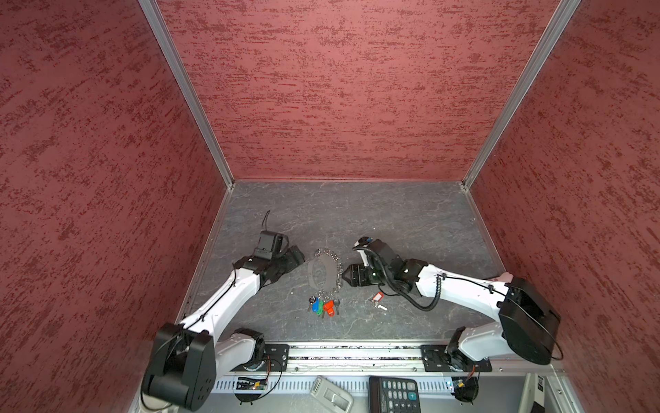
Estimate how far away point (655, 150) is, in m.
0.533
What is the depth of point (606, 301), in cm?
62.3
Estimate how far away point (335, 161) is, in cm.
118.0
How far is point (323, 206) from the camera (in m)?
1.150
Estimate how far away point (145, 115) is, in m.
0.728
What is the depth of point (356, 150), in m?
1.129
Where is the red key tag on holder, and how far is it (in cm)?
(328, 306), 85.4 cm
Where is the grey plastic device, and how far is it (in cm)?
(336, 397), 68.1 cm
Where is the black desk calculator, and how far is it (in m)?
(386, 394), 0.676 m
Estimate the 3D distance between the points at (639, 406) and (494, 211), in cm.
67.0
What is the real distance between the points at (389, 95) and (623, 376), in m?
1.003
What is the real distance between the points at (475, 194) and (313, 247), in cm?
84.1
